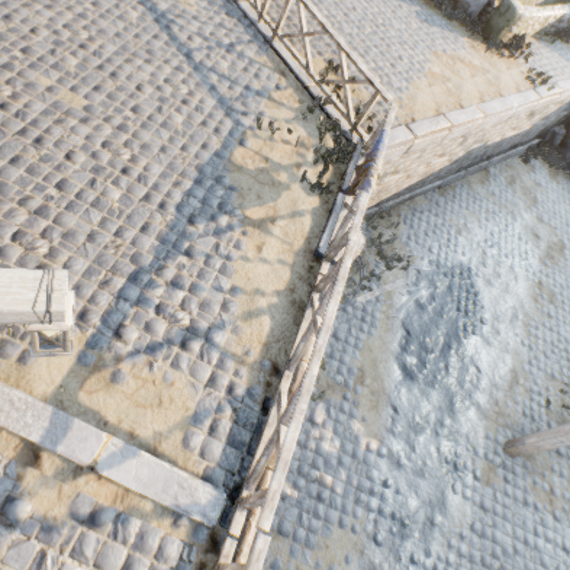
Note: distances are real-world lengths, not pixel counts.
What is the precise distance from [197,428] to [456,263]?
33.3 ft

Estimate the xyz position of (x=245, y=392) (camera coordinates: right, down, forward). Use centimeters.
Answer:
(-50, 129, 593)

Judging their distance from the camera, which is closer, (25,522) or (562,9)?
(25,522)

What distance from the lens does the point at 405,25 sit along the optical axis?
1243 centimetres

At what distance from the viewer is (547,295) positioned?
1428 cm

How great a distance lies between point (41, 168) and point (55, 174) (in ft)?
0.68

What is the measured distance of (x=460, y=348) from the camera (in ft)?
39.4

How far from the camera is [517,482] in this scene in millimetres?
10811

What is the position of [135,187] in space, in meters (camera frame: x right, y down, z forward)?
(-2.22, -1.46, 6.68)

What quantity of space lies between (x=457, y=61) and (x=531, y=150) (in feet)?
24.4

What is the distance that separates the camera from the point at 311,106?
8885 millimetres

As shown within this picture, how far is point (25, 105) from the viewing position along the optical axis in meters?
6.62

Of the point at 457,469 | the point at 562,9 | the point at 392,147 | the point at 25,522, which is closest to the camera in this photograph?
the point at 25,522

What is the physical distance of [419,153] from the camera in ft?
35.8

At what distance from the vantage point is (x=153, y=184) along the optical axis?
6.82 m

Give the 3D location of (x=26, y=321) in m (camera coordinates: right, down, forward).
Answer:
(-1.52, 0.20, 2.72)

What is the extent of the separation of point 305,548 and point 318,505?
0.72m

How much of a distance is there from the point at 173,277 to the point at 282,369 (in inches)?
74.5

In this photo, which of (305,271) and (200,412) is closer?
(200,412)

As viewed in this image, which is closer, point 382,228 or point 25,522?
point 25,522

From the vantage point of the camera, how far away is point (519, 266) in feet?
47.5

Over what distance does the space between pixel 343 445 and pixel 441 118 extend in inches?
295

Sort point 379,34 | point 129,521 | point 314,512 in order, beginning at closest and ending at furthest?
1. point 129,521
2. point 314,512
3. point 379,34
